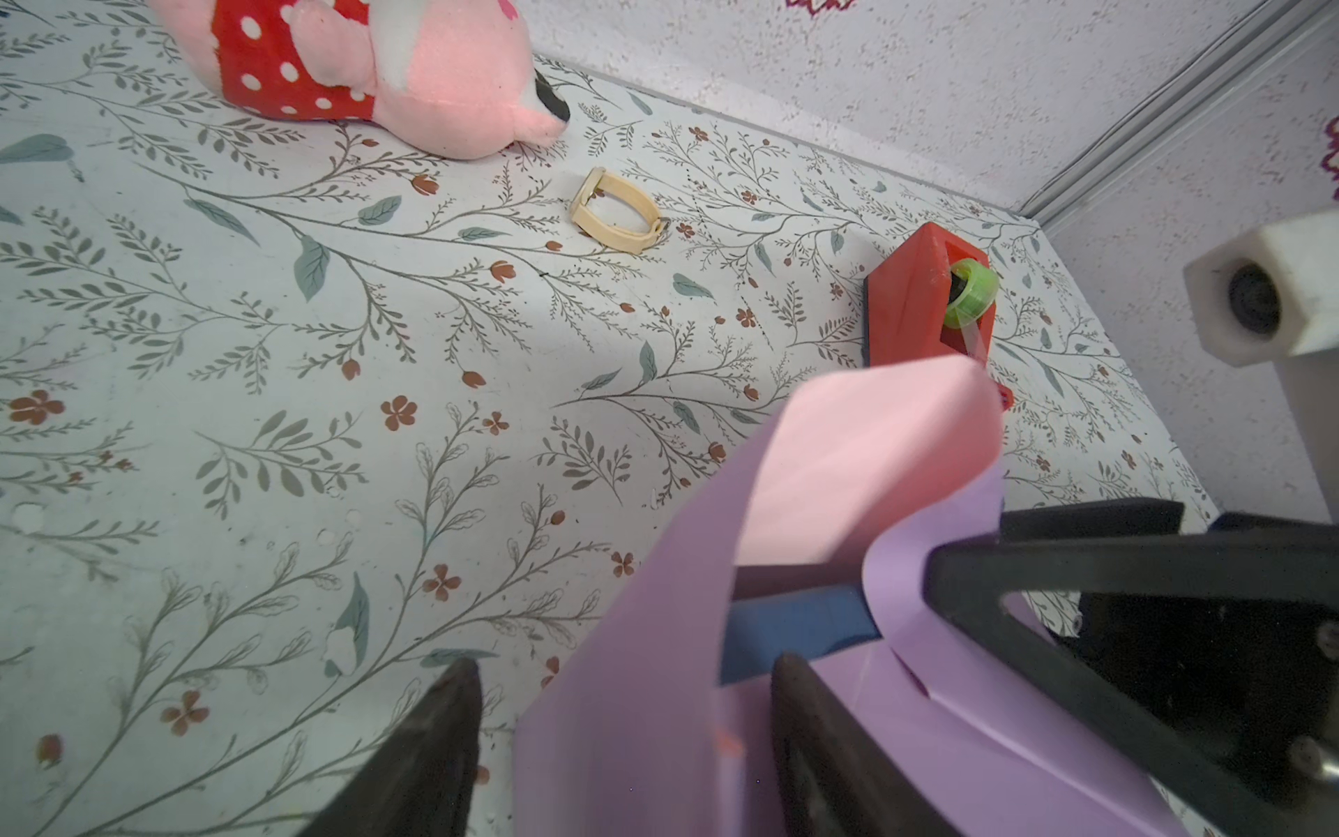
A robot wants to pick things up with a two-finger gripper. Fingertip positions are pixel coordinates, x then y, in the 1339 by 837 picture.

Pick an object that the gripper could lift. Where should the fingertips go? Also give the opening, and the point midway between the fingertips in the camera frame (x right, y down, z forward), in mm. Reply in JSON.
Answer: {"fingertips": [[566, 199], [672, 252]], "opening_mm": 80, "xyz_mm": [-7, -123, 326]}

